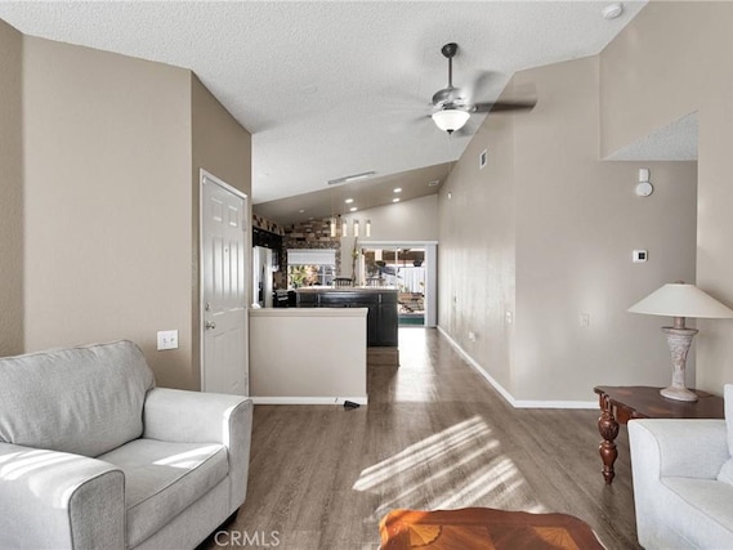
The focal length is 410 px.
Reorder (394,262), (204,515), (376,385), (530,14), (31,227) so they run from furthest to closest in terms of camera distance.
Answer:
(394,262)
(376,385)
(530,14)
(31,227)
(204,515)

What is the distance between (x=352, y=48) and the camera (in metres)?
2.90

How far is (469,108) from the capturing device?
3054 millimetres

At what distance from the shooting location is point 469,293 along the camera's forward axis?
6.18m

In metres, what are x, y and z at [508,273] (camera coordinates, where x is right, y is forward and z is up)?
(1.45, 4.19, 0.01)

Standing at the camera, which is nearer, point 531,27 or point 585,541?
point 585,541

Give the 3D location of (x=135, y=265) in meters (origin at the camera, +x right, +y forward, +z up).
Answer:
(-1.53, 2.69, 0.06)

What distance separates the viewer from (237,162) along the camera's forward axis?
3.83 m

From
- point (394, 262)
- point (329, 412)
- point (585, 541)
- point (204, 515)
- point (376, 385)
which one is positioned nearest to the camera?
point (585, 541)

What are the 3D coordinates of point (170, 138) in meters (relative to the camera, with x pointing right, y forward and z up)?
(-1.34, 2.78, 0.94)

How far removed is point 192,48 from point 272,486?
112 inches

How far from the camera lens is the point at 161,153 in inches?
108

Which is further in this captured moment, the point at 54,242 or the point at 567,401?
the point at 567,401

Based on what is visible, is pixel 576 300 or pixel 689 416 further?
pixel 576 300

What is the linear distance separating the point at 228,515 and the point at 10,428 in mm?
1035

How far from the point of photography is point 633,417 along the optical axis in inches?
91.4

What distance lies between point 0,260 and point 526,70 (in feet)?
14.1

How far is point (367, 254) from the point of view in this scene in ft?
34.7

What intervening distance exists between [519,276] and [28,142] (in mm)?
3897

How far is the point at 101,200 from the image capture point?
259cm

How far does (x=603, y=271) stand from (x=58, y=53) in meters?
4.55

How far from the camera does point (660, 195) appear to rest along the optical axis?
383 cm

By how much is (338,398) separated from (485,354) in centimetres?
205
